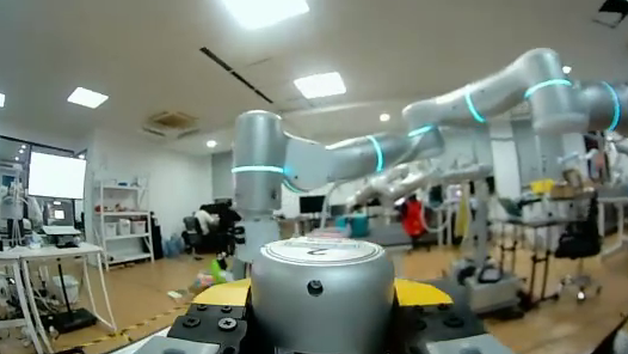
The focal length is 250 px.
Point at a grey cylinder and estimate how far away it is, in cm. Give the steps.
Location: (262, 140)
Edges: (254, 212), (262, 111)
Apparent size = sqrt((262 - 254)^2 + (212 - 111)^2) = 101 px
Actual size: about 18.6 cm
Distance = focal length * actual size / apparent size = 250 * 18.6 / 101 = 46.0 cm
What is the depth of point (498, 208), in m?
2.077
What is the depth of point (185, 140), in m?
4.619
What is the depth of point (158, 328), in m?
1.504
